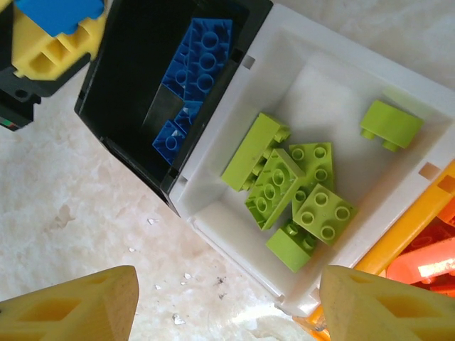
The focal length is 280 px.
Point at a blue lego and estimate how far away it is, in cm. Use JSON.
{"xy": [168, 142], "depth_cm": 26.8}
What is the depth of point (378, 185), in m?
0.192
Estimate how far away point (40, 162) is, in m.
0.402
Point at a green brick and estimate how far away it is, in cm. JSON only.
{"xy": [279, 181], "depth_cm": 21.7}
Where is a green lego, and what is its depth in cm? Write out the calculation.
Pixel: (384, 121)
Edge pixels: (384, 138), (398, 109)
Span in the image = sqrt((398 - 384)^2 + (138 - 109)^2) = 32 px
Physical span ≈ 2.0 cm
Depth = focal length * physical span / span in the image = 280 * 2.0 / 32 = 17.5 cm
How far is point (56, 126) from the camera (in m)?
0.377
